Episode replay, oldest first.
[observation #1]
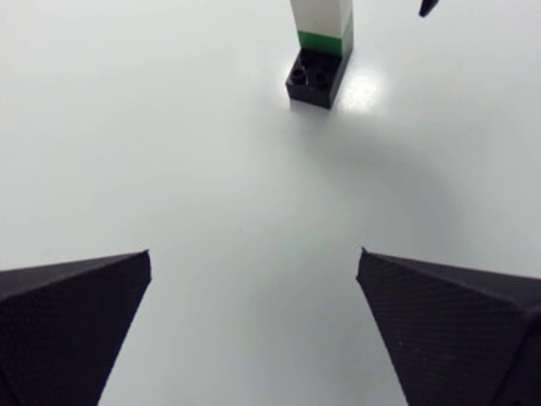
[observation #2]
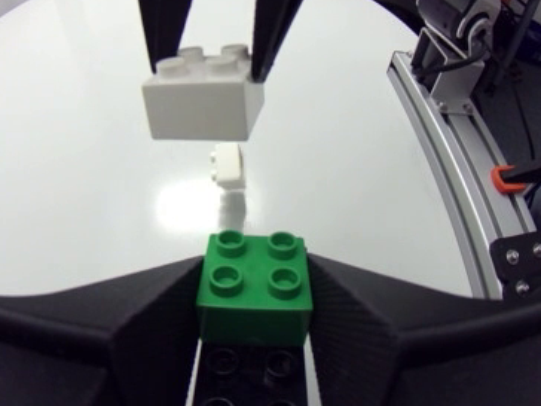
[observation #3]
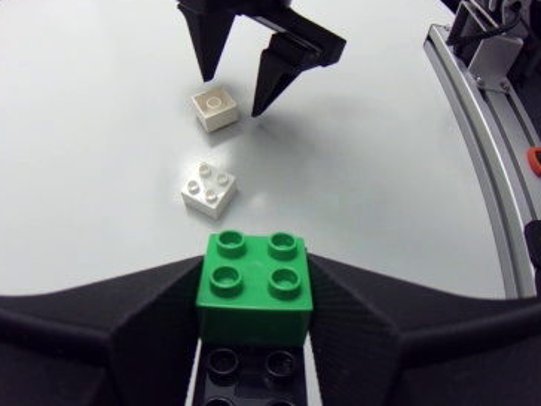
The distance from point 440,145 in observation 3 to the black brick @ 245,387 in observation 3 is 0.30 m.
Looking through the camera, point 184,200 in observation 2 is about 0.30 m away.
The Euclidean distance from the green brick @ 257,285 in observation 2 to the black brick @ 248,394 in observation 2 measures 0.03 m.
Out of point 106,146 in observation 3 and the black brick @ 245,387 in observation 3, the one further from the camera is point 106,146 in observation 3.
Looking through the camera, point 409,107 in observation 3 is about 0.32 m away.
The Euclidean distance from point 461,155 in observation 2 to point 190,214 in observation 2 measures 0.27 m.
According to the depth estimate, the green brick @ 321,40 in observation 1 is 0.20 m from the camera.
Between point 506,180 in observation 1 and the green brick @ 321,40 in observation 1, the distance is 0.16 m.
